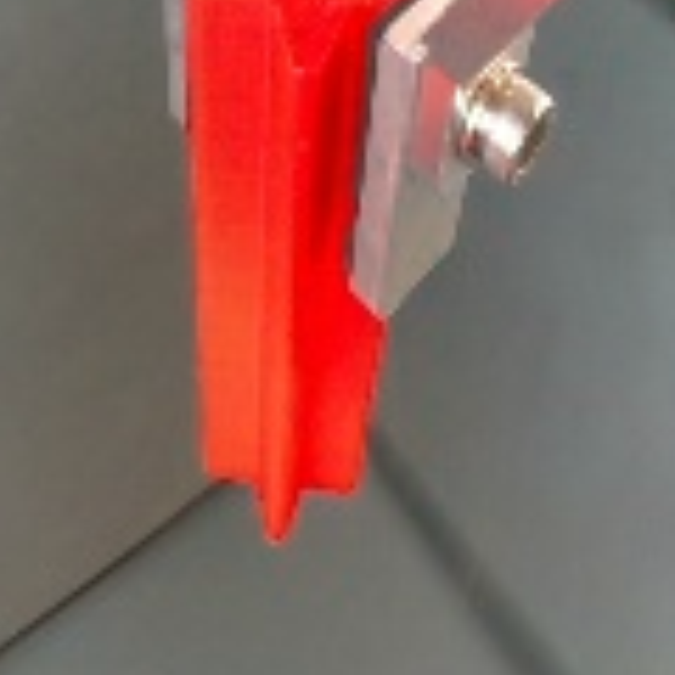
Comparing the spot at pixel (64, 109) and the spot at pixel (469, 334), the more distant object is the spot at pixel (469, 334).
In this image, the depth of the spot at pixel (171, 644) is roughly 38.4cm.
Looking at the spot at pixel (30, 75) and the spot at pixel (475, 42), the camera sits closer to the spot at pixel (475, 42).
Given the spot at pixel (340, 503) and the spot at pixel (222, 109), the farther one from the lens is the spot at pixel (340, 503).
The spot at pixel (30, 75) lies at a distance from the spot at pixel (222, 109) of about 26.4cm.
